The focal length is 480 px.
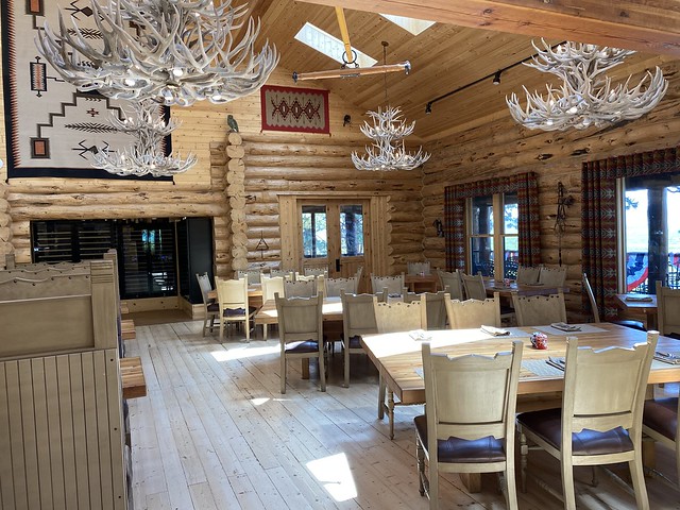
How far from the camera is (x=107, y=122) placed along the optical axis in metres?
8.86

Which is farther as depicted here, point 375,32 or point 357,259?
point 357,259

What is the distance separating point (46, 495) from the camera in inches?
79.3

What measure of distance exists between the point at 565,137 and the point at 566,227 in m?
1.43

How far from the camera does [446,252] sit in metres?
10.5

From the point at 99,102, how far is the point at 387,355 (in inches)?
323

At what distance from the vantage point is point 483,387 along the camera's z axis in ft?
7.85

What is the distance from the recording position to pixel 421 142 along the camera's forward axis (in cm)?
1122

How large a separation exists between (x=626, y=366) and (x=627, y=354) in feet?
0.24

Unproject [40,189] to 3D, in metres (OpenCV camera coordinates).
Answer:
(-5.38, -1.18, 8.55)

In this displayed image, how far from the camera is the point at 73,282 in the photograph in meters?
2.16

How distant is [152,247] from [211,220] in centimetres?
216

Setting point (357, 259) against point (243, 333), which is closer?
point (243, 333)

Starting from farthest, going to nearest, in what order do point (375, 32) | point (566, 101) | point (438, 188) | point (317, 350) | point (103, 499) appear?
point (438, 188), point (375, 32), point (317, 350), point (566, 101), point (103, 499)

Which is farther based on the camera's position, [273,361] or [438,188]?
[438,188]

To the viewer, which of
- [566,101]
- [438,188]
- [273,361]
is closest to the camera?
[566,101]

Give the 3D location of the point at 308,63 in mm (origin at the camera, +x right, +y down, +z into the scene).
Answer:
(-645, -3947, 9781)

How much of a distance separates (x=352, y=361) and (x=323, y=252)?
200 inches

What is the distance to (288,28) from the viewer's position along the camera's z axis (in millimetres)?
8711

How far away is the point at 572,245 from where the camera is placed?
299 inches

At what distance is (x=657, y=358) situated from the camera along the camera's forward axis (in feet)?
9.56

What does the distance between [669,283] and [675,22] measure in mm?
4500

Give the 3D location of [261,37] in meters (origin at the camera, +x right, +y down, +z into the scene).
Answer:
(-1.53, -4.27, 9.34)
